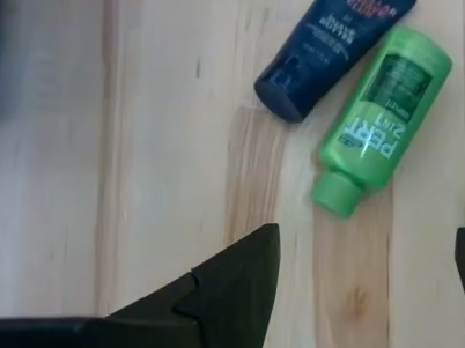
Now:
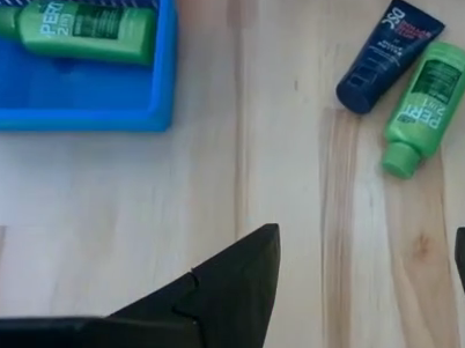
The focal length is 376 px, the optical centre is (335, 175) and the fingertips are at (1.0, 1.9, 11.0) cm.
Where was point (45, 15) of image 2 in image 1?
out of view
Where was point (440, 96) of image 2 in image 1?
[399, 110]
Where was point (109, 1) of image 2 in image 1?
out of view
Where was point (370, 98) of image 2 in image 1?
[303, 102]
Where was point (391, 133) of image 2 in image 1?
[328, 157]
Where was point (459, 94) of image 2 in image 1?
[425, 108]
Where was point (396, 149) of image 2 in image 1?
[332, 182]
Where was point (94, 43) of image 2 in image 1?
out of view
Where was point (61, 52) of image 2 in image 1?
out of view
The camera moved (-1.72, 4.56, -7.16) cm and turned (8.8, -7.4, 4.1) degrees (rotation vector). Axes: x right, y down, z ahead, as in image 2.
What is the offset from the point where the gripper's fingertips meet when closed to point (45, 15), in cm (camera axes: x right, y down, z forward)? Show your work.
In image 1: out of view, so can't triangulate
Depth by eye ~ 24.1 cm
Right of the camera ~ -18.8 cm
Down from the camera ~ -10.4 cm
Offset = (right, down, depth) - fingertips = (-18.8, -10.4, 24.1) - (1.0, 1.9, 11.0) = (-19.8, -12.3, 13.1) cm
Is that point where the fingertips would close? no
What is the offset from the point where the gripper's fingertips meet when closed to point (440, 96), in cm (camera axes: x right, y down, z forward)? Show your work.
In image 1: (399, 110)
Lens distortion: small
With the camera's turn undone = (399, 110) rotated by (-8.8, 7.4, -4.1) degrees = (446, 161)
Shift in y = 161 - 96 = 65 px
Pixels from centre = 161 - 175 = -14 px
Depth = (focal length * move down - pixels from centre * move ahead) / shift = (376 * 4.56 - (-14) * (-7.16)) / 65 = (1714.56 - 100.24) / 65 = 1614.32 / 65 = 24.8 cm
Right of the camera = (x - centre x) * depth / focal length = (440 - 335) * 24.8 / 376 = 6.9 cm
Down from the camera = (y - centre y) * depth / focal length = (96 - 175) * 24.8 / 376 = -5.2 cm
Offset = (right, down, depth) - fingertips = (6.9, -5.2, 24.8) - (1.0, 1.9, 11.0) = (5.9, -7.1, 13.8) cm
Is that point where the fingertips would close? no
